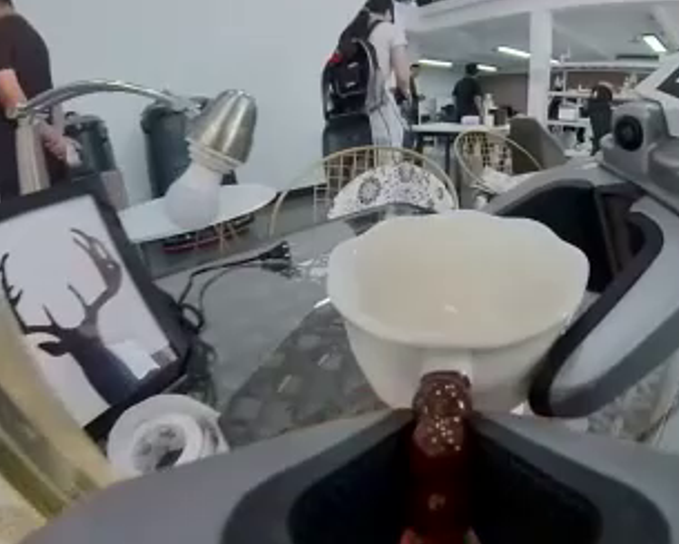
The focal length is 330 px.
(1) is point (168, 121) further away than 5 m from cam
Solution: no
(2) Determine whether point (595, 18) or point (484, 14) is closer to the camera.
Solution: Point (595, 18) sits closer.
(3) Find the distance between point (212, 422) and the camera.
Solution: 0.22 m, roughly.
(4) Estimate the distance between the camera and point (194, 148).
Solution: Close to 0.27 m.
(5) Assess if point (148, 168) is at a larger distance from the camera than point (611, 204).
Solution: yes
(6) I'd like to know the distance between point (168, 121) and point (484, 14).
Solution: It's about 4.14 m.
